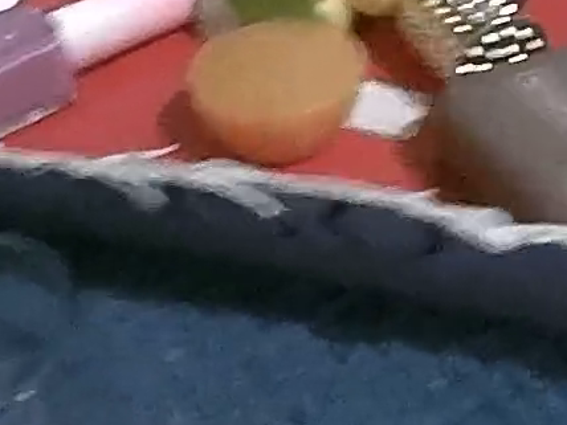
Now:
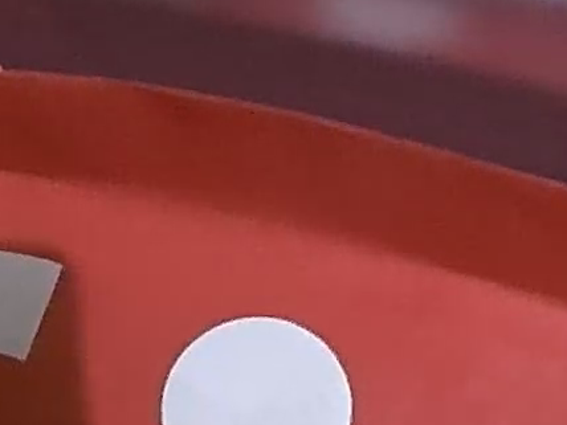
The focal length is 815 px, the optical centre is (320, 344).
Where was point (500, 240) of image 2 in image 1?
out of view
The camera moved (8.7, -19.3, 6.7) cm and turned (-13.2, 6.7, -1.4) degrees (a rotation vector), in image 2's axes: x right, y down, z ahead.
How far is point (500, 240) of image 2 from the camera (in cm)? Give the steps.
In image 1: out of view, so can't triangulate
Depth ≈ 13.4 cm
